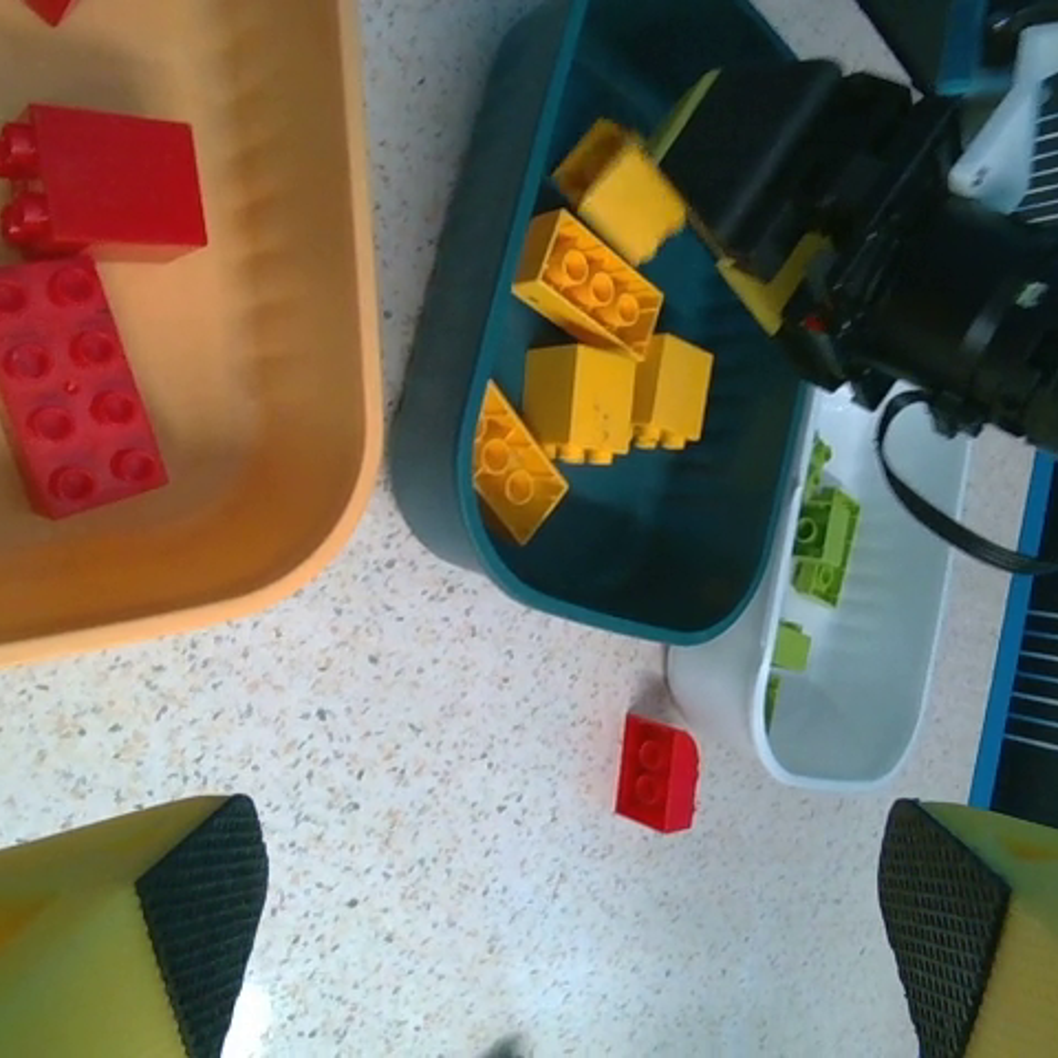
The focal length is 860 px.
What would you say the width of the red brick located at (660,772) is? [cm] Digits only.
3.9
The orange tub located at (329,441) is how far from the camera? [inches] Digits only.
9.5
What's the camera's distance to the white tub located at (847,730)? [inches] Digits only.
18.9
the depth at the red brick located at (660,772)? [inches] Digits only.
15.4
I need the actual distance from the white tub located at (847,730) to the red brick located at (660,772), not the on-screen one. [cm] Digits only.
14.5
